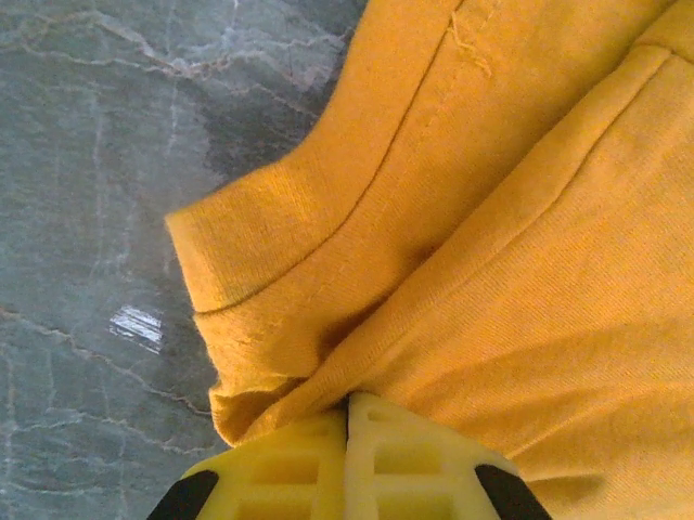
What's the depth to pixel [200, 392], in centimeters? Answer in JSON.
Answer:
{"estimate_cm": 9.0}
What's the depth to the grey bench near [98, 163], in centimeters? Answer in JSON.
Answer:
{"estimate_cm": 7.6}
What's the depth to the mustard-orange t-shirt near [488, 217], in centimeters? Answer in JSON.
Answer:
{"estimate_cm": 8.3}
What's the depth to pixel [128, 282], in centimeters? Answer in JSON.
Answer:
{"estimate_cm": 8.2}
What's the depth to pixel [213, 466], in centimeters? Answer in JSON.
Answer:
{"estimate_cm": 6.6}
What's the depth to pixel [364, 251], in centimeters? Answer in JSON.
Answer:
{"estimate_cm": 8.5}
